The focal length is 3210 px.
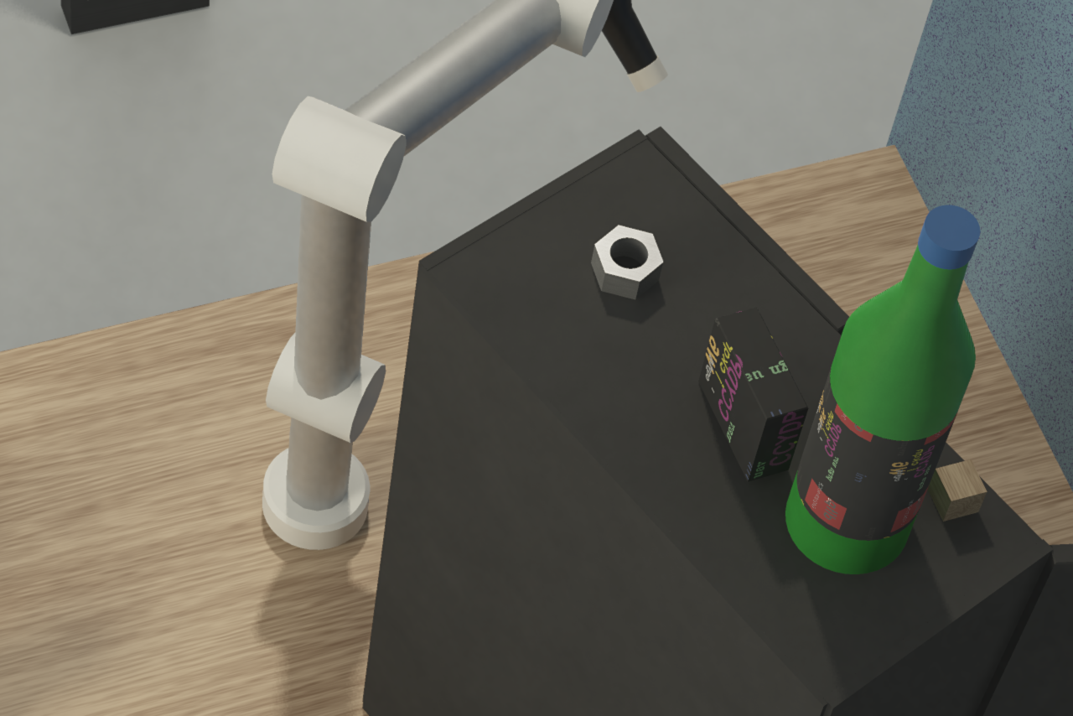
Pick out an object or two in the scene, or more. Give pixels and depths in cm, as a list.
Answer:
- cube (956, 490): 193.9 cm
- bottle (888, 407): 177.8 cm

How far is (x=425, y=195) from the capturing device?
12.524ft

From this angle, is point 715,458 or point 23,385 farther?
point 23,385

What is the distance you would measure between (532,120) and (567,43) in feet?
5.16

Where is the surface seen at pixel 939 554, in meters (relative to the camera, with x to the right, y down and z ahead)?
(0.243, 0.119, 1.940)

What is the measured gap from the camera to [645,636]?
202.3cm

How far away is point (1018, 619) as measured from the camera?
2020 mm

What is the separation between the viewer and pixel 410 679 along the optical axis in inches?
94.19

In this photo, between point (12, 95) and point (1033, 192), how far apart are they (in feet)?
5.24

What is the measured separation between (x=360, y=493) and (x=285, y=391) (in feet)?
0.57

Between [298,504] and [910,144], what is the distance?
66.7 centimetres

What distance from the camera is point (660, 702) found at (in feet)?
6.74

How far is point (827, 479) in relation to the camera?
1861mm

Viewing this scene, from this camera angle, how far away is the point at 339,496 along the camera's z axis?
256.0cm

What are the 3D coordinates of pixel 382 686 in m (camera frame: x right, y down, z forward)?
(-0.117, 0.250, 2.447)

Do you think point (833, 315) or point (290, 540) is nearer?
point (833, 315)

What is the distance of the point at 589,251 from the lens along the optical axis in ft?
6.69

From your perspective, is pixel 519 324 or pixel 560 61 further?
pixel 560 61
